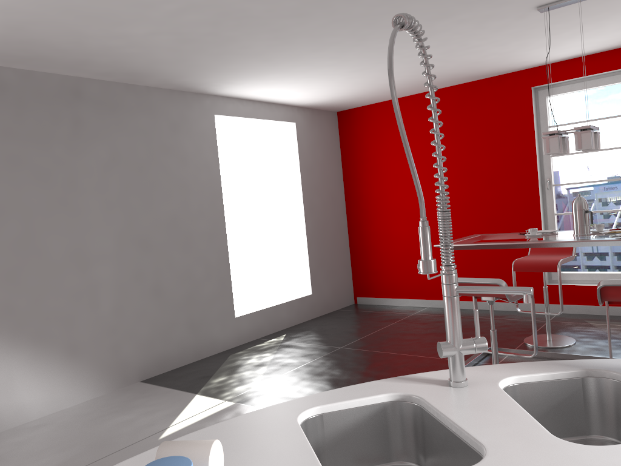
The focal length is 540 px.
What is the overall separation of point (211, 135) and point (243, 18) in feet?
7.06

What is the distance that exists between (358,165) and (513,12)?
344cm

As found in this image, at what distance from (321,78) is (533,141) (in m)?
2.37

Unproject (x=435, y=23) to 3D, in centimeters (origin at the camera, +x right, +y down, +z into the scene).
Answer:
(91, -151, 389)

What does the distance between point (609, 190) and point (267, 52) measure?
3.70 meters

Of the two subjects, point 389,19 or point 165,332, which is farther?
point 165,332

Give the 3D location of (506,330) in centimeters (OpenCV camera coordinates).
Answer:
(190, 94, 521)

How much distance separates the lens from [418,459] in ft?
4.43

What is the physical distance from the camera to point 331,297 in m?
6.93

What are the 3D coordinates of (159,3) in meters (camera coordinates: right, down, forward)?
(-0.86, -1.30, 3.06)

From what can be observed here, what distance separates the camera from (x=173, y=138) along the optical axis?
507 centimetres

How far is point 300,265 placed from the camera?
6686mm

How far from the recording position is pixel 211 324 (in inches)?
211

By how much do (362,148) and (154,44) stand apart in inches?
146

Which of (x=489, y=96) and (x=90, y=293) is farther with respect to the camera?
(x=489, y=96)

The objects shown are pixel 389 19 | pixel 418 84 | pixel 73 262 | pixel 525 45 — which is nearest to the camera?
pixel 389 19

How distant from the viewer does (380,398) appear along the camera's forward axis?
1372mm

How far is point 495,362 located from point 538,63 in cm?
348

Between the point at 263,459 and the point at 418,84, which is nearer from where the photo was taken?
the point at 263,459

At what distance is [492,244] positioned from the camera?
3737mm

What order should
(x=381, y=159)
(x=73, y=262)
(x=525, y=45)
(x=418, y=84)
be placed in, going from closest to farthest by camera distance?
1. (x=73, y=262)
2. (x=525, y=45)
3. (x=418, y=84)
4. (x=381, y=159)

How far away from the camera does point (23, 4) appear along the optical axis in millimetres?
2890

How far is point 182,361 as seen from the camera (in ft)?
16.6
